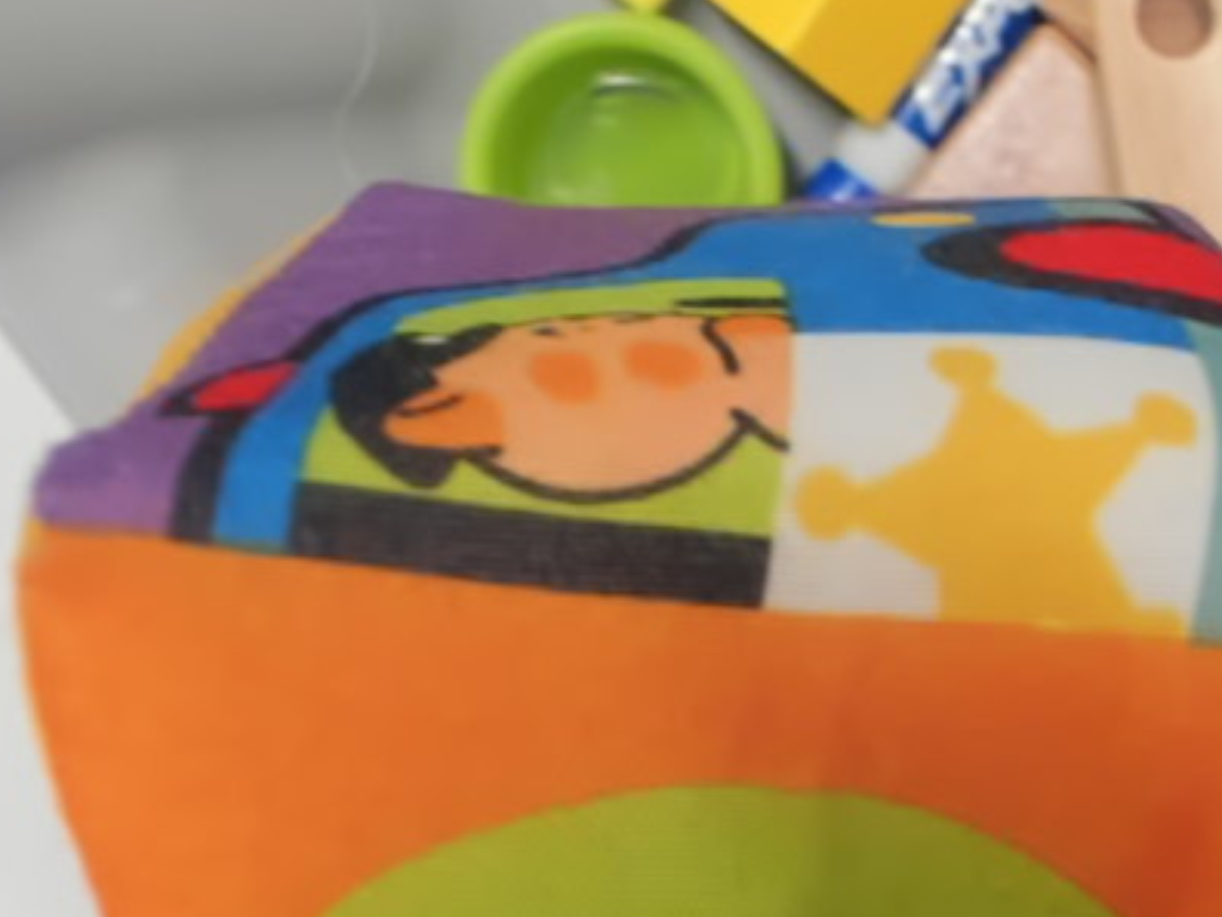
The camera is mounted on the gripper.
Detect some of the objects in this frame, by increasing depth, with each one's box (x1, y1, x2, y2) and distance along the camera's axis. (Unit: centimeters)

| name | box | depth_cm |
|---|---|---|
| natural wooden block | [908, 25, 1111, 200] | 28.3 |
| green plastic cup | [459, 12, 785, 206] | 29.3 |

